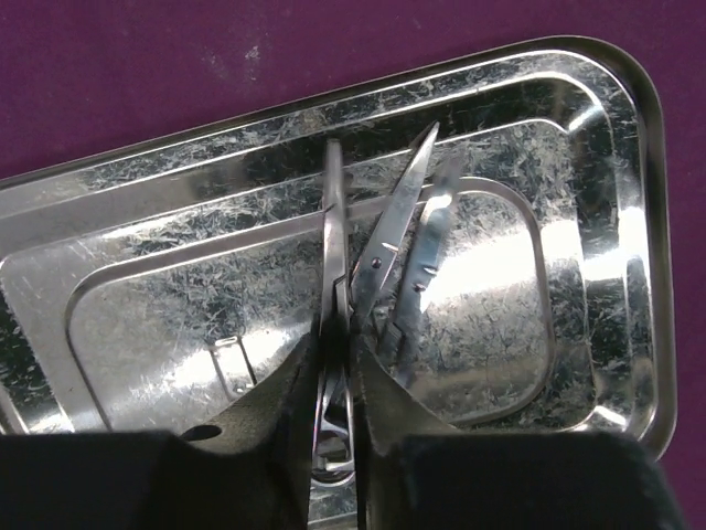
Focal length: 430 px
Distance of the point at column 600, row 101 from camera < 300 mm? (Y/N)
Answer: Y.
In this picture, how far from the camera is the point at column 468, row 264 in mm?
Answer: About 149 mm.
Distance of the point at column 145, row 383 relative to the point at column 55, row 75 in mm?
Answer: About 107 mm.
